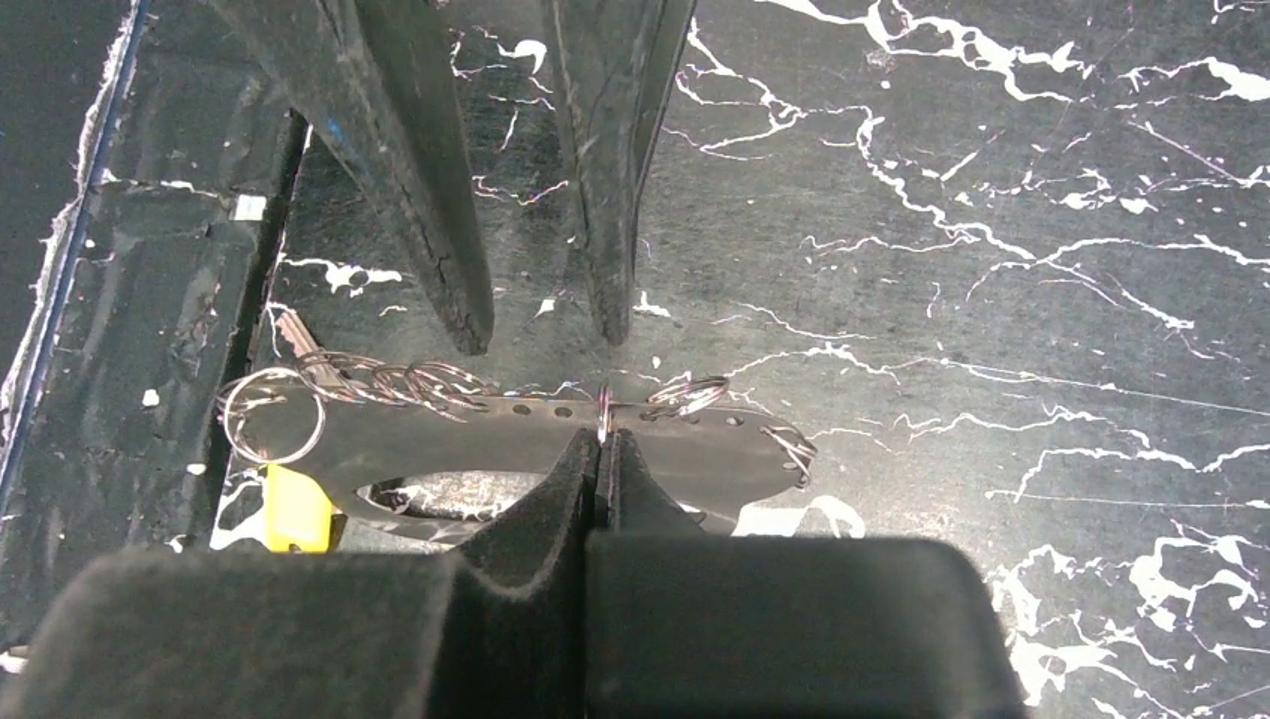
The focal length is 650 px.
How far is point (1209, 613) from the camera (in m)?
0.217
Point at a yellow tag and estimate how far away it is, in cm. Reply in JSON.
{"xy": [297, 505], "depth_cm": 20.1}
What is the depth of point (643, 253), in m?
0.231
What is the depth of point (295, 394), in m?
0.159
